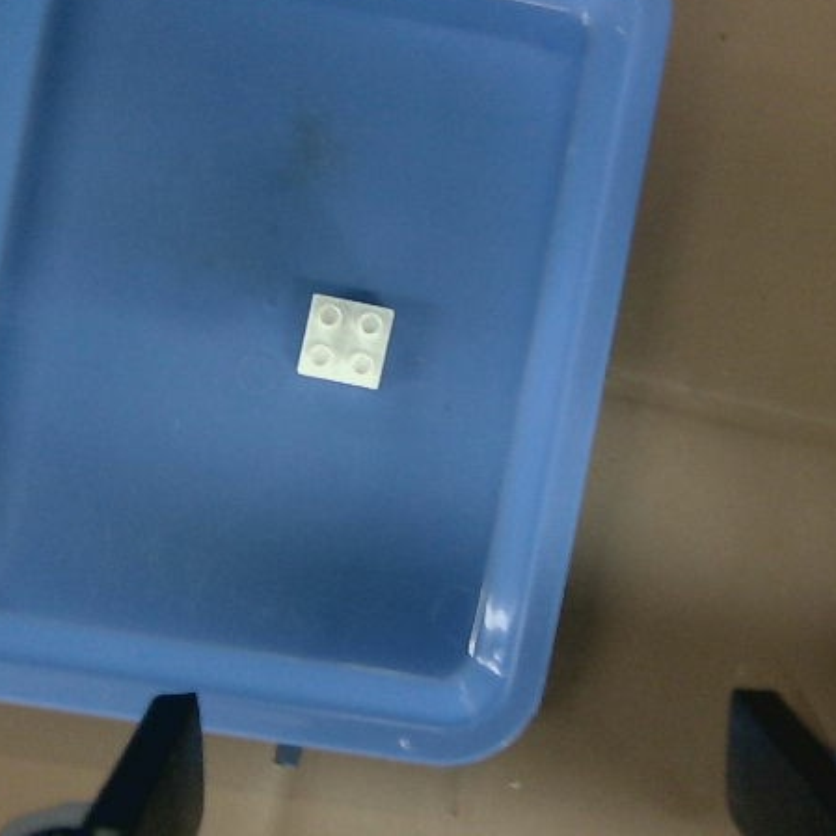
What lateral offset separates the blue tray @ (112, 509) from the gripper's fingertips?
A. right 13.2 centimetres
B. left 13.2 centimetres
Answer:
B
What is the distance between the camera and the blue tray @ (112, 509)?
A. 54.8 centimetres
B. 35.2 centimetres
C. 85.4 centimetres
Answer:
B
